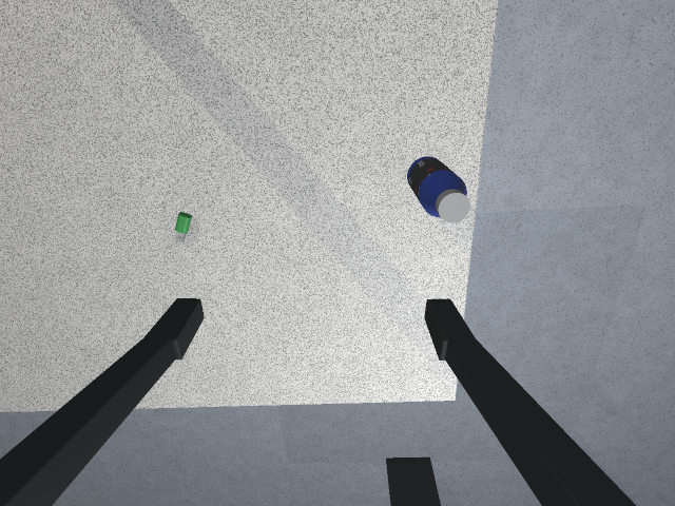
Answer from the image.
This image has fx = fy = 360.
the plug located at (182, 226) horizontal side vs hand ... Left
approach-axis distance from the fingertips to the bottle located at (439, 189) ... 21.6 cm
fingertip-to-surface at (359, 2) distance ... 37.2 cm
TCP vertical move in camera frame for the surface at (456, 103) ... Up
